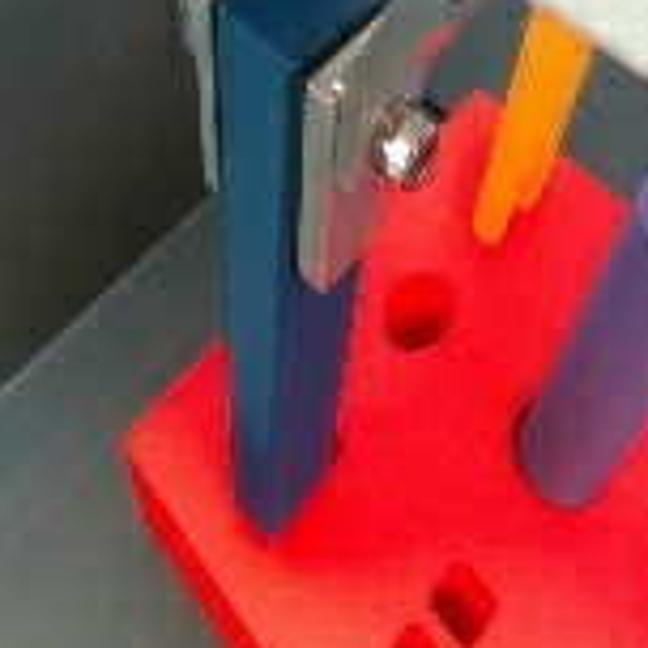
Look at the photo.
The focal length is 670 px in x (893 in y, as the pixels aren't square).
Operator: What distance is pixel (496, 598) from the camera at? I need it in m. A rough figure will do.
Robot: 0.24 metres
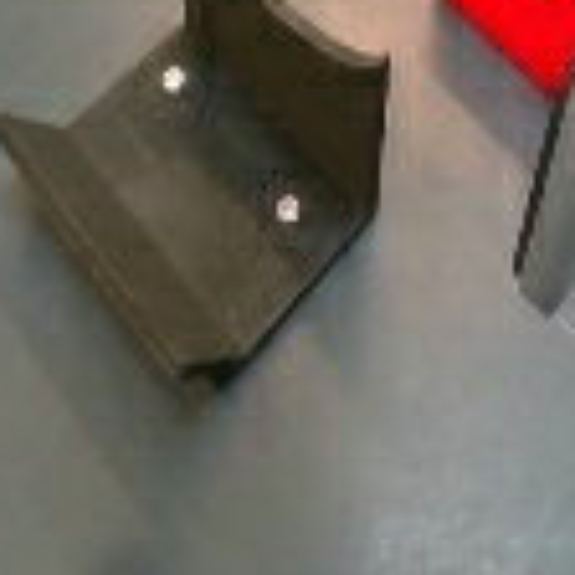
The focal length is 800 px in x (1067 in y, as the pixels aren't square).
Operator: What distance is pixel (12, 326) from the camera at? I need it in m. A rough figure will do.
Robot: 0.33 metres
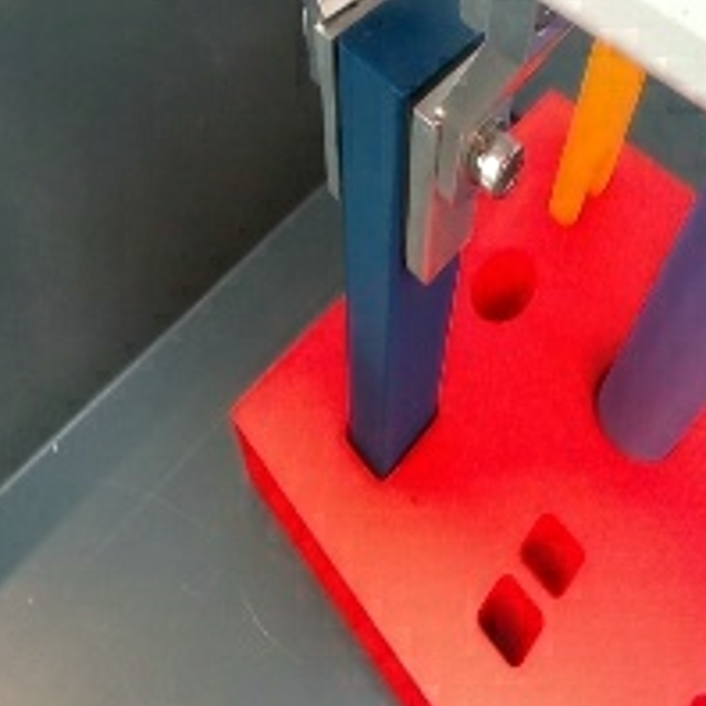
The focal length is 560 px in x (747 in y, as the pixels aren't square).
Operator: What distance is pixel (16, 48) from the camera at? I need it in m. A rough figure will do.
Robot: 0.22 metres
